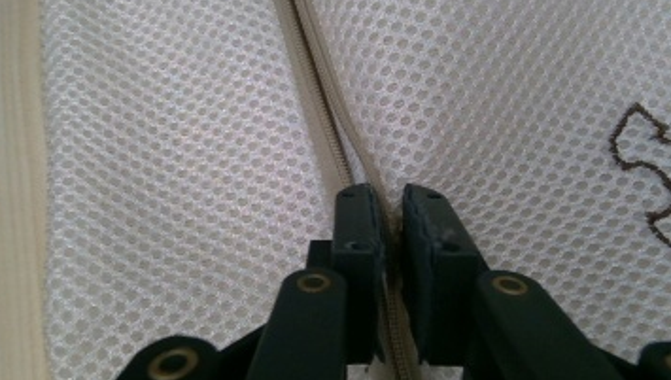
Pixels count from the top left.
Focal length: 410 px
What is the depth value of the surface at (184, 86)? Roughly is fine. Approximately 5 in.
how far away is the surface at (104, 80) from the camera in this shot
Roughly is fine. Approximately 5 in.
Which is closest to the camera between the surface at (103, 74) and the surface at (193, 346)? The surface at (193, 346).
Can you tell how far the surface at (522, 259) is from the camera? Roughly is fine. Approximately 4 in.
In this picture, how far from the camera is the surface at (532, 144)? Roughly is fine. Approximately 4 in.
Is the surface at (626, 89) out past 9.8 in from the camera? No.
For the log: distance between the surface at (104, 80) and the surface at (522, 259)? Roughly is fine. Approximately 5 in.
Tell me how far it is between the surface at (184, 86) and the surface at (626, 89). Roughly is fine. Approximately 5 in.
